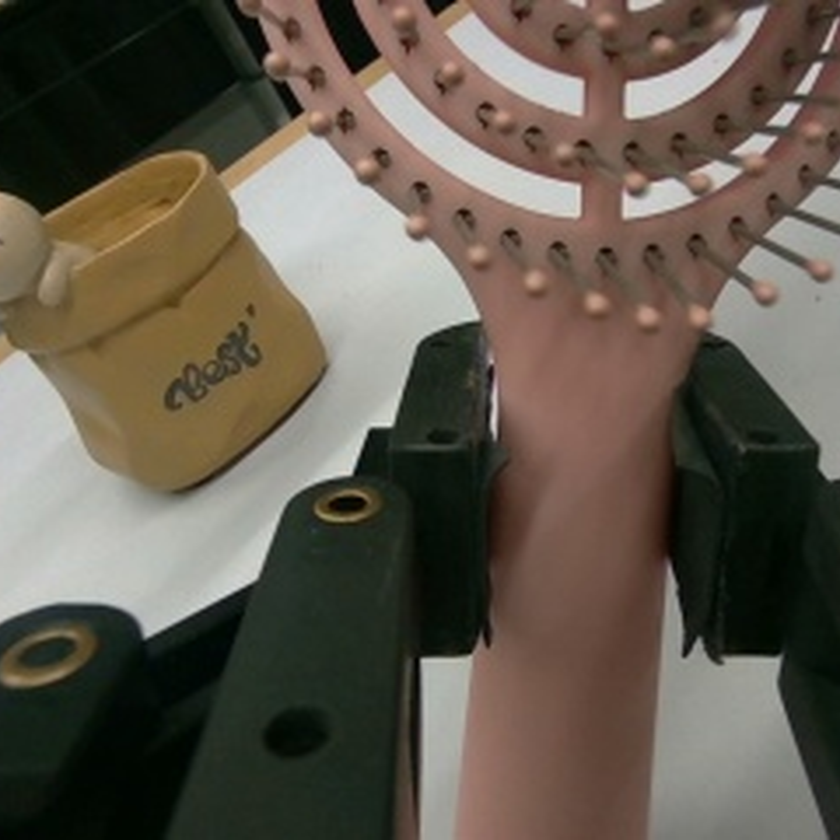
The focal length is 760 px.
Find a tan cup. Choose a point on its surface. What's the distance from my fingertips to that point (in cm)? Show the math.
Where the fingertips would meet: pixel (589, 433), depth ≈ 11.2 cm
Tan cup: pixel (180, 355), depth ≈ 22.1 cm
Forward = object depth − fingertip depth = 22.1 − 11.2 = 10.9 cm
Right of the fingertips ≈ -11.0 cm
Down from the fingertips ≈ -2.1 cm
Total distance = √(forward² + right² + down²) = √(10.9² + (-11.0)² + (-2.1)²) = 15.6 cm
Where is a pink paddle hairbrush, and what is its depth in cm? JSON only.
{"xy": [596, 285], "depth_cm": 9.1}
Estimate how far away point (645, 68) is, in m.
0.086
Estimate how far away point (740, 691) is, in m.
0.146
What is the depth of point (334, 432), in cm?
24.4
